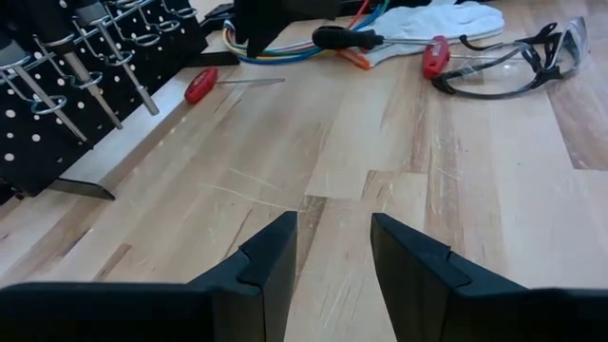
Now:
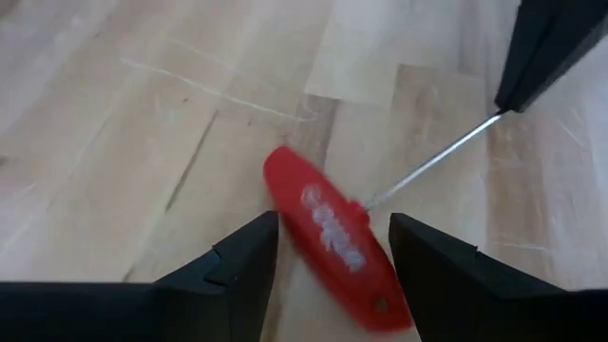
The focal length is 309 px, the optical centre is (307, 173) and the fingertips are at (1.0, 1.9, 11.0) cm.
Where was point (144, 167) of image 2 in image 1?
[205, 246]
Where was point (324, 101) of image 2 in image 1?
[317, 199]
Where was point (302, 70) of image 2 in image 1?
[304, 181]
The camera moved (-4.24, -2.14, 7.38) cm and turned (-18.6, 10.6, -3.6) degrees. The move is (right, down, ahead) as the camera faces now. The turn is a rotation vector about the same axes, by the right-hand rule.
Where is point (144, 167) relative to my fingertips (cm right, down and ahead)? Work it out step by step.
In image 1: (205, 246)
Lens distortion: small
Corrected for the turn = (205, 246) rotated by (18.6, -10.6, 3.6) degrees = (138, 137)
Shift in y = 137 − 167 = -30 px
Pixels from centre = 137 − 173 = -36 px
Depth = (focal length × move down − pixels from centre × move ahead) / shift = (309 × (-2.14) − (-36) × 7.38) / (-30) = (-661.26 − (-265.68)) / (-30) = -395.58 / (-30) = 13.2 cm
Right of the camera = (x − centre x) × depth / focal length = (144 − 307) × 13.2 / 309 = -7.0 cm
Down from the camera = (y − centre y) × depth / focal length = (167 − 173) × 13.2 / 309 = -0.3 cm
Offset = (right, down, depth) − fingertips = (-7.0, -0.3, 13.2) − (1.0, 1.9, 11.0) = (-8.0, -2.2, 2.2) cm
Between the fingers? no
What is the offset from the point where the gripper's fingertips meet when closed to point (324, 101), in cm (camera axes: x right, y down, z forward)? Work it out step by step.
In image 1: (317, 199)
Lens distortion: small
Corrected for the turn = (317, 199) rotated by (18.6, -10.6, 3.6) degrees = (260, 95)
Shift in x = 260 − 324 = -64 px
Pixels from centre = 260 − 307 = -47 px
Depth = (focal length × move right − pixels from centre × move ahead) / shift = (309 × (-4.24) − (-47) × 7.38) / (-64) = (-1310.16 − (-346.86)) / (-64) = -963.3 / (-64) = 15.1 cm
Right of the camera = (x − centre x) × depth / focal length = (324 − 307) × 15.1 / 309 = 0.8 cm
Down from the camera = (y − centre y) × depth / focal length = (101 − 173) × 15.1 / 309 = -3.5 cm
Offset = (right, down, depth) − fingertips = (0.8, -3.5, 15.1) − (1.0, 1.9, 11.0) = (-0.2, -5.4, 4.1) cm
Between the fingers? no
